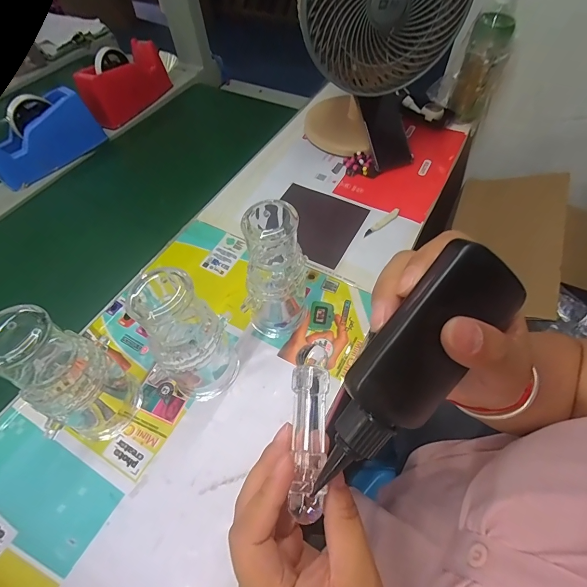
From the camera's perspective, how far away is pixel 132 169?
0.786 meters

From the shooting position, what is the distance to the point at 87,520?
0.335m

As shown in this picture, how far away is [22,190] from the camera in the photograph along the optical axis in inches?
24.87

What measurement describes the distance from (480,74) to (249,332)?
0.616 metres

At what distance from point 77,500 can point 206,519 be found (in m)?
0.135

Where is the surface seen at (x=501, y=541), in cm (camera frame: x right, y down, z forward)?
(13.5, 16.1, 22.0)

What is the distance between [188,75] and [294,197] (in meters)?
0.506

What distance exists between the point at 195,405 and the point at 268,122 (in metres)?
0.749

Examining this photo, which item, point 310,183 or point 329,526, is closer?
point 329,526

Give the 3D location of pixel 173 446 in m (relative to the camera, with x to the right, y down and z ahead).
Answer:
(-0.132, 0.168, 0.373)

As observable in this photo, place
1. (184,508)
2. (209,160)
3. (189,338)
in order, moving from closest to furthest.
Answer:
(189,338) → (184,508) → (209,160)

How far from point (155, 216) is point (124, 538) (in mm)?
723

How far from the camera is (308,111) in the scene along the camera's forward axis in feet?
2.214

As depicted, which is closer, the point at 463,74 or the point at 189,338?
the point at 189,338

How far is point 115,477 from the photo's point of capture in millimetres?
356

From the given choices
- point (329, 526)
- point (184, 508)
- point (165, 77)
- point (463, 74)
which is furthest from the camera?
point (165, 77)

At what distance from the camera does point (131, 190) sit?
81.4 cm

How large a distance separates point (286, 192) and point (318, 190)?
57 millimetres

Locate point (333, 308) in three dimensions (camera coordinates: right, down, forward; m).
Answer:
(0.054, 0.020, 0.462)

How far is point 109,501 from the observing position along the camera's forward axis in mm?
344

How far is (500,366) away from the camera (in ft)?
0.510

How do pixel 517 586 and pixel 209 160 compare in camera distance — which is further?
pixel 209 160

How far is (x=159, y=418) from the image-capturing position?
15.34 inches
